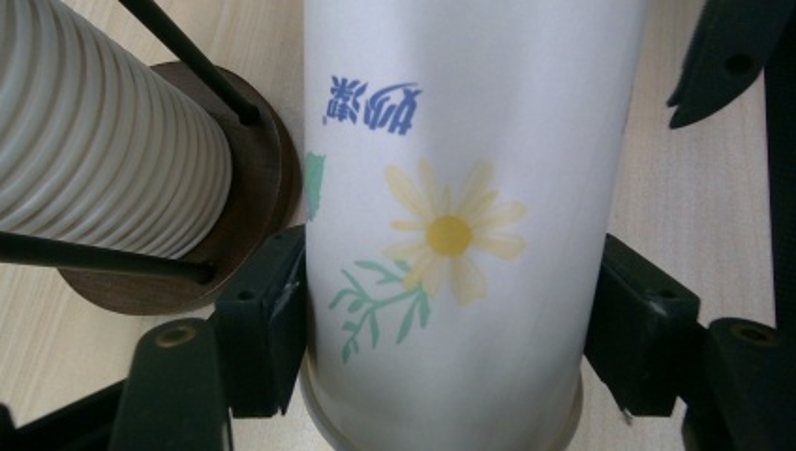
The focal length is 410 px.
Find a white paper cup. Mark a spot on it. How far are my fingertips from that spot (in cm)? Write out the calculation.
Where the fingertips would meet: at (433, 252), depth ≈ 11.4 cm
White paper cup: at (451, 226), depth ≈ 5.0 cm
Ahead = object depth − fingertip depth = 5.0 − 11.4 = -6.4 cm
Right of the fingertips ≈ -0.3 cm
Down from the fingertips ≈ -0.7 cm
Distance = √(ahead² + right² + down²) = √((-6.4)² + (-0.3)² + (-0.7)²) = 6.4 cm
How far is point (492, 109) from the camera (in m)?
0.04
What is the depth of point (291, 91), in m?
0.18
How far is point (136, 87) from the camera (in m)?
0.12
